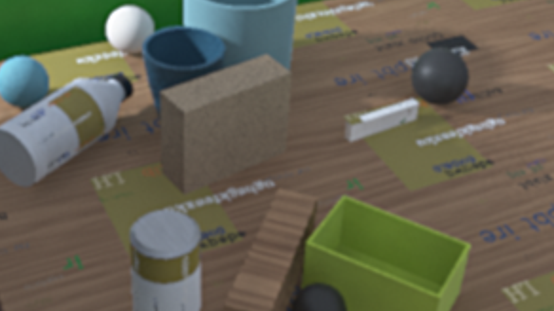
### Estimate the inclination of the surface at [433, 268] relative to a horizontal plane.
90°

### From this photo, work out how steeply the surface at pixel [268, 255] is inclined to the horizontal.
0°

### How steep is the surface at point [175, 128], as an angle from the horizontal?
90°

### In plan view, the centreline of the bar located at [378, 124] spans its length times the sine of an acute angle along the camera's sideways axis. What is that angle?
56°

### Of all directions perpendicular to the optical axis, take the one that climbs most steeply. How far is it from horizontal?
52°

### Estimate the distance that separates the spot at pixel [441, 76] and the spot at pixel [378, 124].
9.0 cm

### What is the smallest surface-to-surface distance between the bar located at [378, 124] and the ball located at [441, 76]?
1.4 cm

